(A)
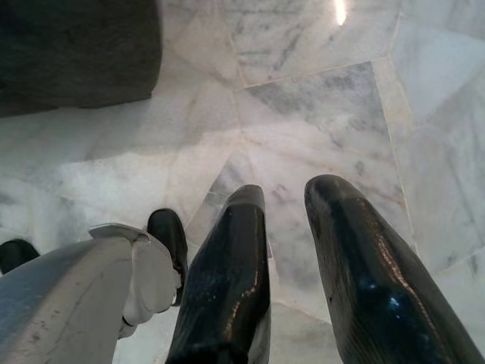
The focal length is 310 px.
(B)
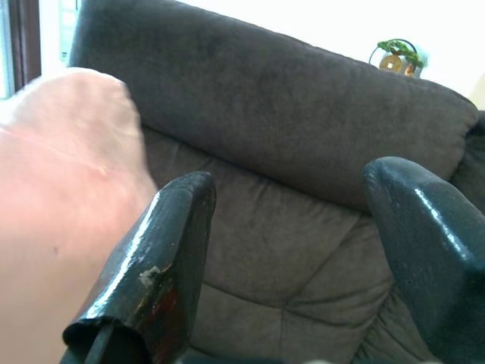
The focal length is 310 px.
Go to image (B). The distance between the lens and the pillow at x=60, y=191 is 8.3 inches.
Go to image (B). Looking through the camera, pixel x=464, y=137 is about 17.0 inches away.
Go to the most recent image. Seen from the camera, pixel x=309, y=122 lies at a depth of 17.1 inches.
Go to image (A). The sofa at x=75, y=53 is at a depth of 15.0 inches.
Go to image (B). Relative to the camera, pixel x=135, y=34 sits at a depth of 18.2 inches.
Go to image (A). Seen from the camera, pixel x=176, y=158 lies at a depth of 25.3 inches.
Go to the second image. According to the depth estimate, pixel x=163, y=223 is 2.5 inches from the camera.
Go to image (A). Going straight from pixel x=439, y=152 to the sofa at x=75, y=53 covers 28.5 inches.
